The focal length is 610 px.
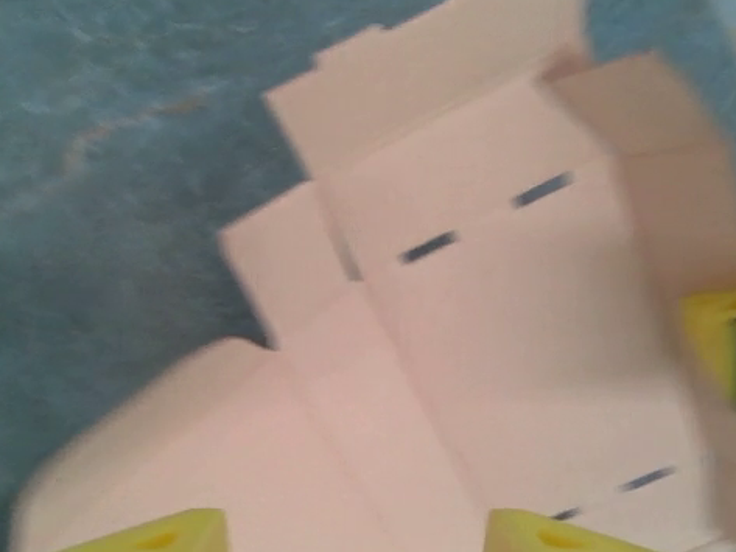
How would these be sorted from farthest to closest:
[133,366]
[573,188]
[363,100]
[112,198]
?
[112,198] > [133,366] > [573,188] > [363,100]

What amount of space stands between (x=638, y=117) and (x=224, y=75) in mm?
214

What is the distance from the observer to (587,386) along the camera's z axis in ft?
0.838

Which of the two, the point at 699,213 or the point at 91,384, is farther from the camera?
the point at 91,384

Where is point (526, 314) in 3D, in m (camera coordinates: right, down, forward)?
(0.062, 0.015, 0.242)

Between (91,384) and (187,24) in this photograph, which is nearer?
(91,384)

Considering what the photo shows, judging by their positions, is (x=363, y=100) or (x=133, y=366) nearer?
(x=363, y=100)

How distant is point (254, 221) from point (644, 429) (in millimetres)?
189

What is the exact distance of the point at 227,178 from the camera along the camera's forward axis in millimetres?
306

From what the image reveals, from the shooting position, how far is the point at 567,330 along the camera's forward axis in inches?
9.69

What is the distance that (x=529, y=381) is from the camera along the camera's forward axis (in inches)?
9.89

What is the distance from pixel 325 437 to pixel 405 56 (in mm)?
139

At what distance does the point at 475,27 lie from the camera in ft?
0.574

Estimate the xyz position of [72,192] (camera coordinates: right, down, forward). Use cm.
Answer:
(-12.9, -3.7, 26.5)

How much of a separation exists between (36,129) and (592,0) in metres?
0.473

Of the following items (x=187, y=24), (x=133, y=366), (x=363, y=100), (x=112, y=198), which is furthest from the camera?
(x=187, y=24)

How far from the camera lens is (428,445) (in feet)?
0.816

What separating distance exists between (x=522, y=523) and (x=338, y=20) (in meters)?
0.359

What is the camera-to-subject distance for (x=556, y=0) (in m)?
0.177

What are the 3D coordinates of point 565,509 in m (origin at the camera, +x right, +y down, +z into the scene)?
(0.088, 0.104, 0.268)

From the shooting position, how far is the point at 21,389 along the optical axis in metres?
0.228

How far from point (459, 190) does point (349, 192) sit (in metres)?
0.040

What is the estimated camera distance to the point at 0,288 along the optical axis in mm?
237
